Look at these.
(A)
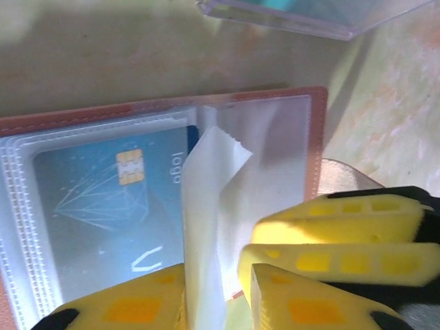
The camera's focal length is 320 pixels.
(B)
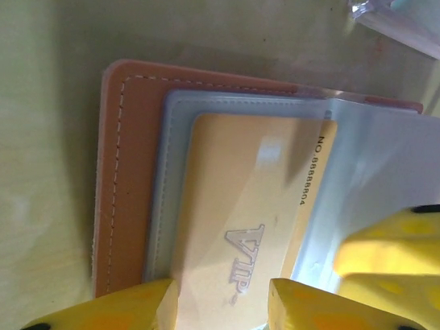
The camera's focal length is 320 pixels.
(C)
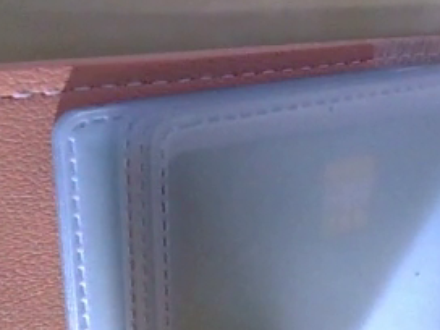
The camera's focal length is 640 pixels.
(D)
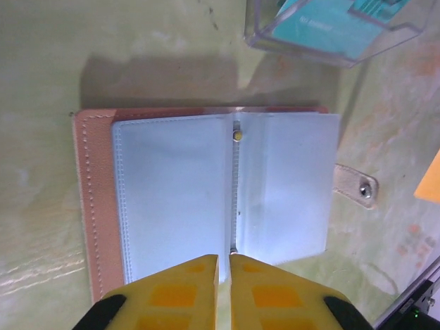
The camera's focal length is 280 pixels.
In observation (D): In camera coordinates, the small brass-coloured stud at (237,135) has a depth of 0.143 metres.
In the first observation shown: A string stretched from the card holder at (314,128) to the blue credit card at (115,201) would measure 0.107 metres.
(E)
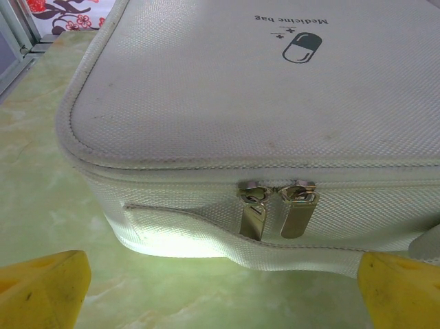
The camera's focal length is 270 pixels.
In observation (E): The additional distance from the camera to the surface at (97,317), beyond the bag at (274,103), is 0.021 metres.
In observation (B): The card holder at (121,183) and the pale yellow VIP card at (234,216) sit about 0.036 metres from each other.
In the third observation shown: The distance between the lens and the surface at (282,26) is 0.086 metres.
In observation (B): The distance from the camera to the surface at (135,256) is 0.083 metres.
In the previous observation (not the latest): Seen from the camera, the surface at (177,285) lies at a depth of 0.070 metres.
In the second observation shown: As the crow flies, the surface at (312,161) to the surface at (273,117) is 0.026 metres.
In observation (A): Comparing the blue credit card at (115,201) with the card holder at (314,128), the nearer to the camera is the blue credit card.
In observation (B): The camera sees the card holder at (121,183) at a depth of 0.073 metres.
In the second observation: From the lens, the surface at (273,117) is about 0.090 metres away.
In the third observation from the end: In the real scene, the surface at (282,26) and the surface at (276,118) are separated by 0.016 metres, point to point.
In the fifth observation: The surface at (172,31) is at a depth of 0.164 metres.
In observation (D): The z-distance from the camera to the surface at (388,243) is 0.332 metres.
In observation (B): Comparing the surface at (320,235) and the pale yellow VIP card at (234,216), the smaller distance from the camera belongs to the pale yellow VIP card at (234,216).
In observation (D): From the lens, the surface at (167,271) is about 0.077 metres away.
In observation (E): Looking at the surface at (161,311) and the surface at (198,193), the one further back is the surface at (161,311).
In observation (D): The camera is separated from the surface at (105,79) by 0.111 metres.
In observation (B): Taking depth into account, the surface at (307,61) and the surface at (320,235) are 0.067 metres apart.
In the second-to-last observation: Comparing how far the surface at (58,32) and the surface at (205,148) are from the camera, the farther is the surface at (205,148).
